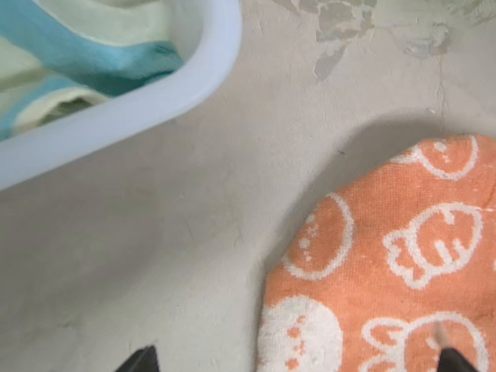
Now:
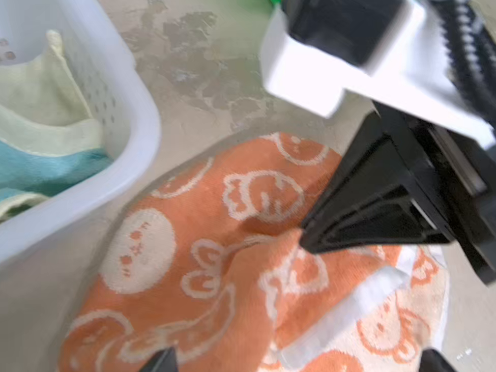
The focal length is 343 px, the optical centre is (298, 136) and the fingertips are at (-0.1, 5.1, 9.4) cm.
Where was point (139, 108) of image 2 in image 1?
out of view
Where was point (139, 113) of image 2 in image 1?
[215, 3]
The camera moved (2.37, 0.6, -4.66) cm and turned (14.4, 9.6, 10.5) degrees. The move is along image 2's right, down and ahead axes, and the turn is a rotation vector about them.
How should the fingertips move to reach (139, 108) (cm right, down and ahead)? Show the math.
Same point in image 1: out of view, so can't triangulate
Depth ~ 17.8 cm
Right of the camera = (x - centre x) * depth / focal length = (139 - 298) * 17.8 / 343 = -8.3 cm
Down from the camera = (y - centre y) * depth / focal length = (108 - 136) * 17.8 / 343 = -1.5 cm
Offset = (right, down, depth) - fingertips = (-8.3, -1.5, 17.8) - (-0.1, 5.1, 9.4) = (-8.2, -6.6, 8.4) cm
Is that point where the fingertips would close? no
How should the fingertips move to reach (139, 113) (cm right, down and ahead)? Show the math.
Same point in image 1: (215, 3)
Lens distortion: small
Corrected for the turn = (215, 3) rotated by (-14.4, -9.6, -10.5) degrees = (142, 112)
Parallax in x = 142 - 139 = 3 px, too small to triangulate
Depth ~ 17.6 cm
Right of the camera = (x - centre x) * depth / focal length = (139 - 298) * 17.6 / 343 = -8.2 cm
Down from the camera = (y - centre y) * depth / focal length = (113 - 136) * 17.6 / 343 = -1.2 cm
Offset = (right, down, depth) - fingertips = (-8.2, -1.2, 17.6) - (-0.1, 5.1, 9.4) = (-8.1, -6.3, 8.2) cm
Is that point where the fingertips would close? no
